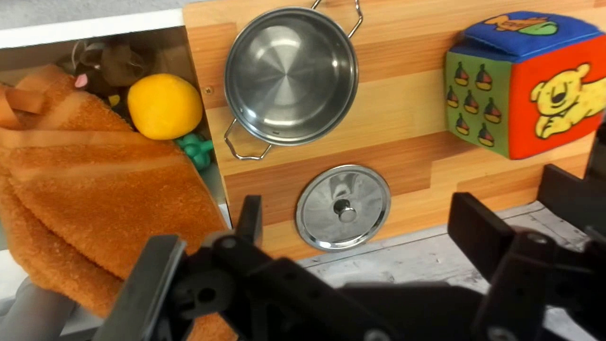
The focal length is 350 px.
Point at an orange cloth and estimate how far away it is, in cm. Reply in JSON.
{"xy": [94, 203], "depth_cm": 28.3}
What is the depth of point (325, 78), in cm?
27.1
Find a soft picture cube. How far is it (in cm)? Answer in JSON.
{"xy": [526, 85], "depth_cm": 23.1}
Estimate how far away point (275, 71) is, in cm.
26.2
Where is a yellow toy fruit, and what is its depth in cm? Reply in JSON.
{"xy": [164, 106], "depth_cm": 30.6}
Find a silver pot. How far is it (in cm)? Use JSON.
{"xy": [290, 76], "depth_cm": 26.7}
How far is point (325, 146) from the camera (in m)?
0.317
